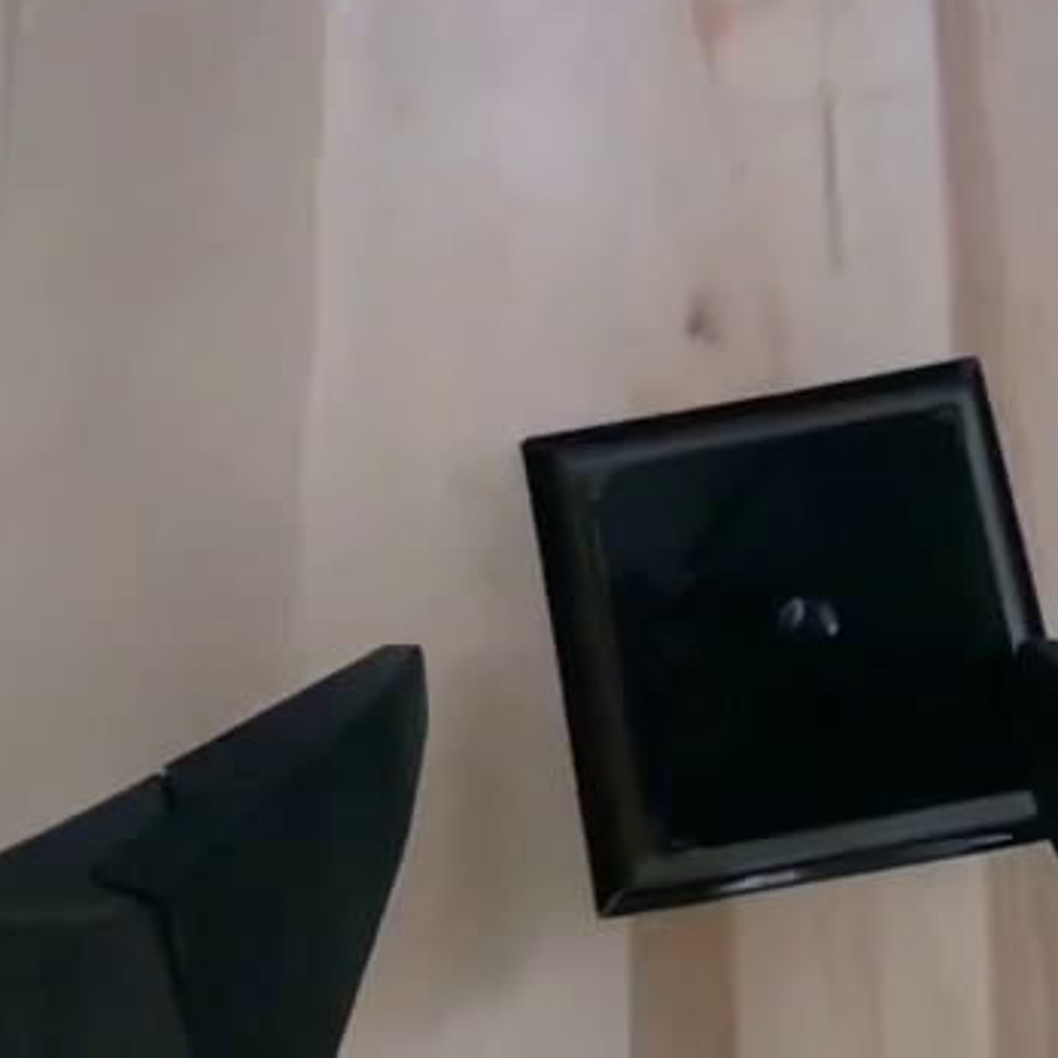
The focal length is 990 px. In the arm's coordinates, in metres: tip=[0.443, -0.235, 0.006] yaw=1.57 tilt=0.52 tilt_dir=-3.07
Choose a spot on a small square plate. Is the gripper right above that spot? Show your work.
Small square plate: pixel (785, 624)
Where the gripper would land: (735, 680)
Error right in the picture ≈ 0.005 m
Error up in the picture ≈ 0.006 m
Picture right, in the arm's axes = (cos(yaw), sin(yaw)) = (cos(1.57), sin(1.57)) = (0.001, 1.000)
Picture up, in the arm's axes = (-sin(yaw), cos(yaw)) = (-1.000, 0.001)
Move = error right * picture right + error up * picture up = 0.005 * (0.001, 1.000) + 0.006 * (-1.000, 0.001) = (-0.006, 0.005) m
Target = tip + move = (0.443, -0.235) + (-0.006, 0.005) = (0.437, -0.230) m
Length of the move = sqrt((-0.006)^2 + 0.005^2) = 0.008 m
Lined up (within 0.02 m)? 0.008 < 0.02, so yes
